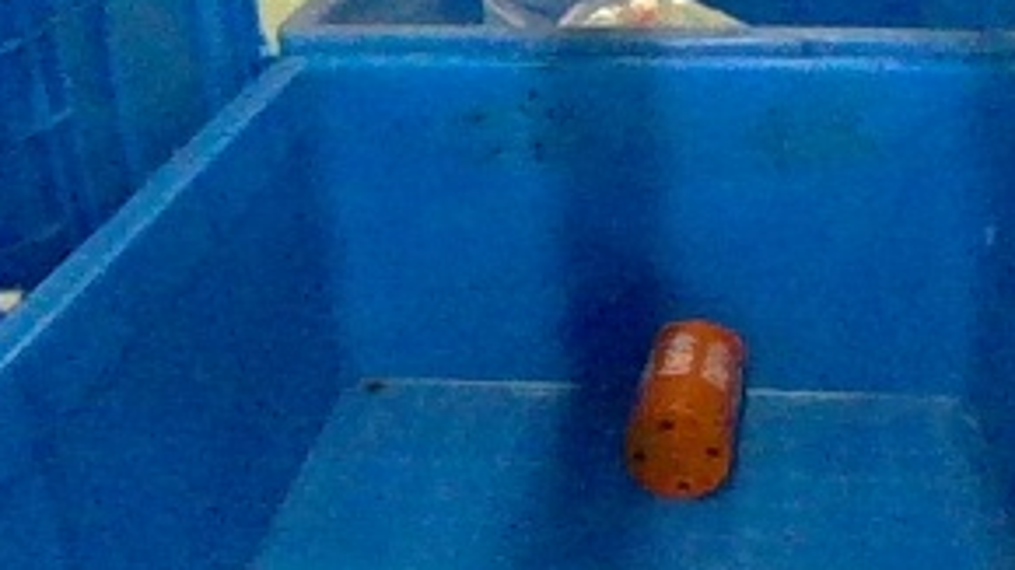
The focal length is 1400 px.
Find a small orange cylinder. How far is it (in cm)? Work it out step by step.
Pixel: (691, 386)
Edges: (635, 403), (735, 416)
Size in the image = √((735 - 635)² + (416 - 403)²) = 101 px
Real size ≈ 4.3 cm
Distance = focal length × real size / size in the image = 1400 × 4.3 / 101 = 59.6 cm
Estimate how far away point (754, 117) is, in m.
0.609
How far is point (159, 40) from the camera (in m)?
0.914
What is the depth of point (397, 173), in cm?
63.2
